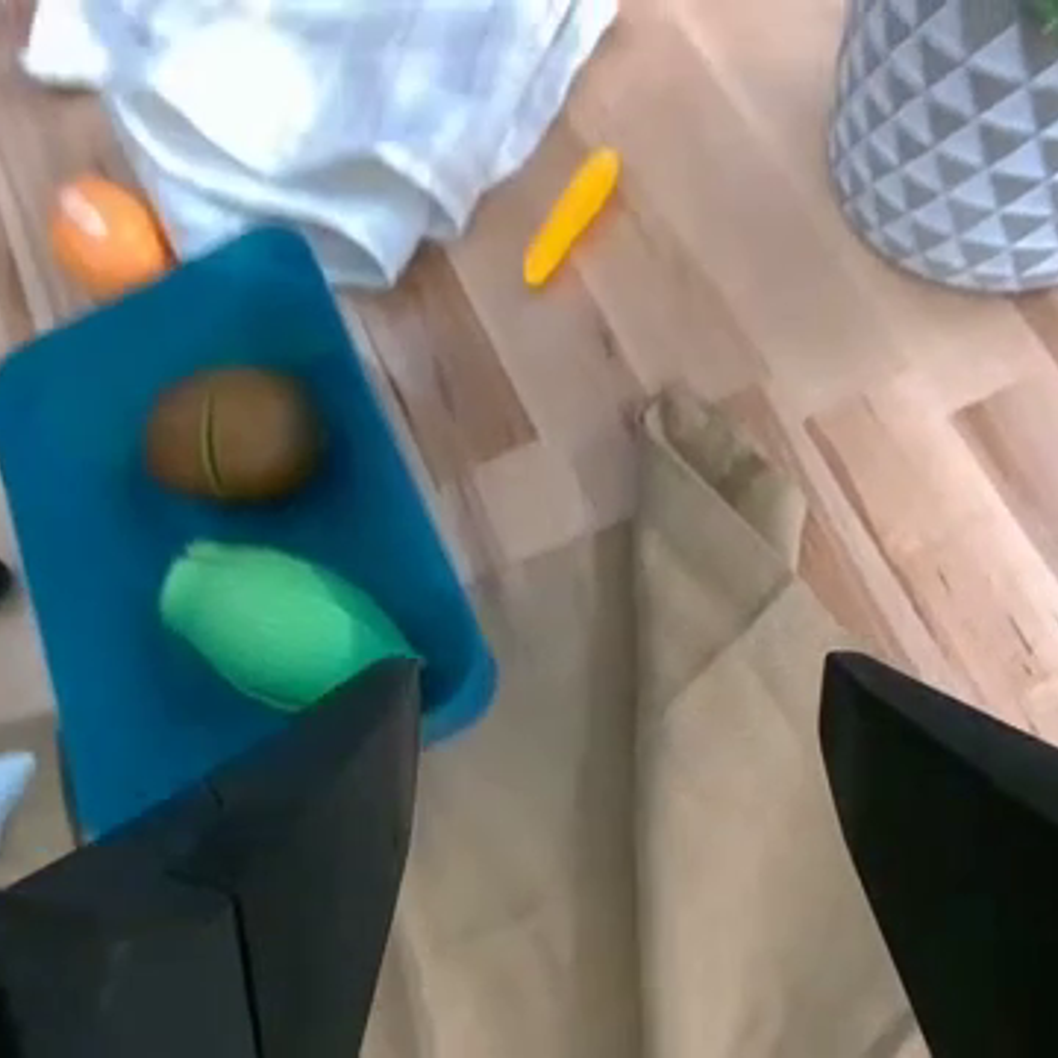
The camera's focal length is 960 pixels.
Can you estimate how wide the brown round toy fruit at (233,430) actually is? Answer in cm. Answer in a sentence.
The width of the brown round toy fruit at (233,430) is 6.0 centimeters.
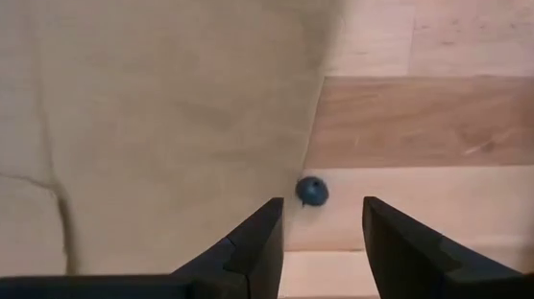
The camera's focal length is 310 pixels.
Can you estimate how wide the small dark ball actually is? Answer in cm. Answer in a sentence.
The width of the small dark ball is 1.5 centimeters.
